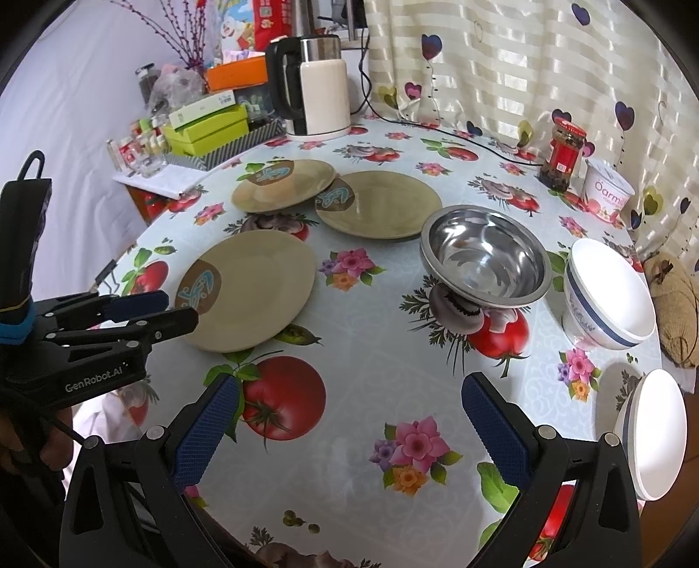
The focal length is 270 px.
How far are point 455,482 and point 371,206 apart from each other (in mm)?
292

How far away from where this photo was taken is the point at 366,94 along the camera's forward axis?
53.3cm

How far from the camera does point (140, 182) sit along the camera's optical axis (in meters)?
0.524

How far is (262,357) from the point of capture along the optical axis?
0.680ft

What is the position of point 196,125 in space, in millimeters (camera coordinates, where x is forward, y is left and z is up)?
(409, 316, 358)

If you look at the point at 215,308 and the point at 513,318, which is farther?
the point at 215,308

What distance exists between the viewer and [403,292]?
0.237m

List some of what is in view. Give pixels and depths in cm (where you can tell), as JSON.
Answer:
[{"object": "steel bowl", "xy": [485, 257], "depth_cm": 25.4}, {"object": "white blue-rimmed bowl", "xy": [609, 293]}, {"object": "yogurt tub", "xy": [609, 195]}, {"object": "red-lidded jar", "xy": [564, 154]}]

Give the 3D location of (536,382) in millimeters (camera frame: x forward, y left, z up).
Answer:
(173, -154, -69)

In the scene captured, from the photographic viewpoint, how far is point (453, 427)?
0.163 metres

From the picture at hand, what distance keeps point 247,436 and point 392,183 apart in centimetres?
32.9

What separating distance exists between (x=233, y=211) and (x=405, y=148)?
12.82 inches

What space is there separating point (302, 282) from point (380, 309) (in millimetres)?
73

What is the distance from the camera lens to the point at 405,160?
40.2 centimetres

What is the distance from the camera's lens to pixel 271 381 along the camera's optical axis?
7.65 inches

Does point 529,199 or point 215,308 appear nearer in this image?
point 215,308

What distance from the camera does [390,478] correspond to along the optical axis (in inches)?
5.75

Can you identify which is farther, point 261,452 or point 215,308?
point 215,308
